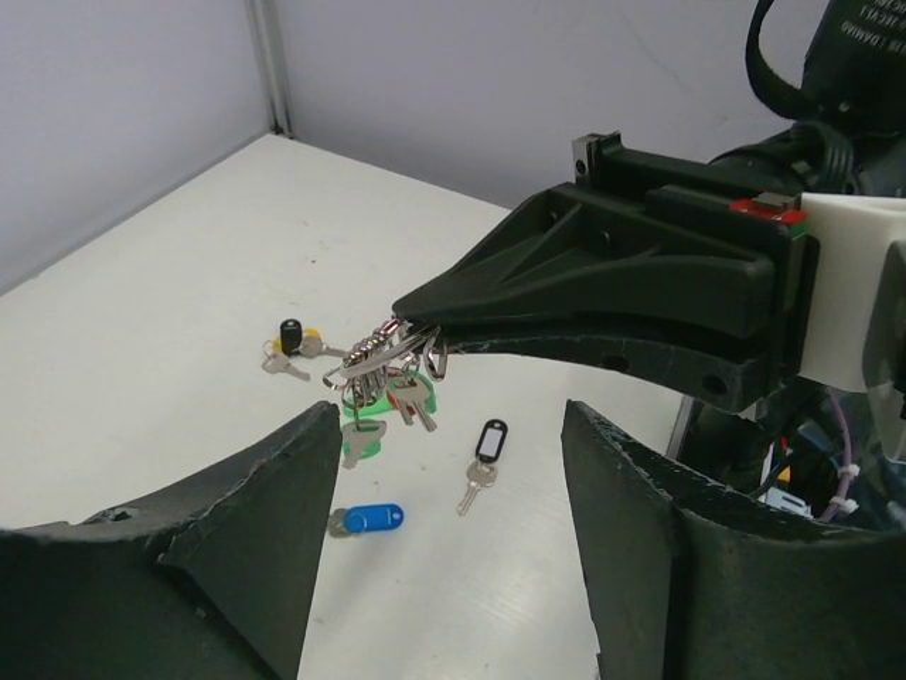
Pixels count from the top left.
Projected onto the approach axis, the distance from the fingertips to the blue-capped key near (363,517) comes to 9.6 cm.
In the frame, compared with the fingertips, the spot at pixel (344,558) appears lower.
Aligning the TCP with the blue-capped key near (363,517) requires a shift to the left.
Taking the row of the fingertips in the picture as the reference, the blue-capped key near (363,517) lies below it.
